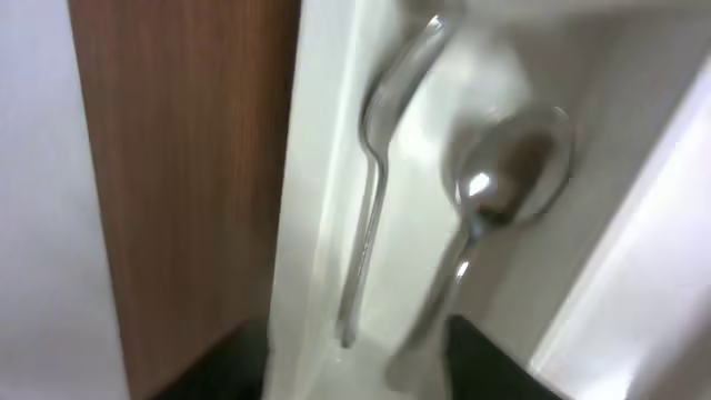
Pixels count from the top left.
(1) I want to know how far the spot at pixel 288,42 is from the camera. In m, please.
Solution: 0.18 m
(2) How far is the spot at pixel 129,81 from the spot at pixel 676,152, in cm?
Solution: 27 cm
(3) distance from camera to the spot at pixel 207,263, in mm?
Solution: 258 mm
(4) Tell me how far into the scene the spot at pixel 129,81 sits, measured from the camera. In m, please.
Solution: 0.22 m
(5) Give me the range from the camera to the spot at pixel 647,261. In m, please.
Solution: 0.16 m
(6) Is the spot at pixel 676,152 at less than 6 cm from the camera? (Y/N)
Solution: N
